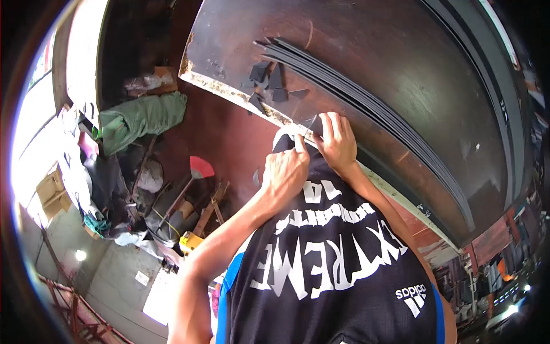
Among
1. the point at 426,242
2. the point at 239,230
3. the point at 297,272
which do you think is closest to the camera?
the point at 297,272

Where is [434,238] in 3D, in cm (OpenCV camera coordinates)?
(194.9, 86.1, 154.9)

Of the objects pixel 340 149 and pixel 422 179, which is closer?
pixel 340 149

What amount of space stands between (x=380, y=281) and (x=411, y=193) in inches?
15.82

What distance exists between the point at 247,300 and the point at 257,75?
405 mm

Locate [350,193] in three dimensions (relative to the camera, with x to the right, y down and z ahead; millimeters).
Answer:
(137, 44, 350)

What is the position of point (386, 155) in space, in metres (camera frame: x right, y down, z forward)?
(0.255, -0.042, 0.391)

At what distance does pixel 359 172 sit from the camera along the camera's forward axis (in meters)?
0.36

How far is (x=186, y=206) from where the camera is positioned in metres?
1.42

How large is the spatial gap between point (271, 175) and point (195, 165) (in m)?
1.55

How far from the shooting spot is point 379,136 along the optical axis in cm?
37.6

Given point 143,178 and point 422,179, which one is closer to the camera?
point 422,179

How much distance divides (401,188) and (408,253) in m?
0.29

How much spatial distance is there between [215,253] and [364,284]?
23.5 cm

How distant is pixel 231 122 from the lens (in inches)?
56.96

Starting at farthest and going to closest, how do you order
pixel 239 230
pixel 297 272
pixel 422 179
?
pixel 422 179
pixel 239 230
pixel 297 272

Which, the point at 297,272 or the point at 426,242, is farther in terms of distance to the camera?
the point at 426,242

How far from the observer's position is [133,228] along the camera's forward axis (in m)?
1.61

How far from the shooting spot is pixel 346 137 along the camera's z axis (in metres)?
0.34

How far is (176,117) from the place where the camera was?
119.9 centimetres

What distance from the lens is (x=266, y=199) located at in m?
0.30

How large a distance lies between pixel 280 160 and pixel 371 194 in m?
0.21

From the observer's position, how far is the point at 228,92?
38.5 centimetres
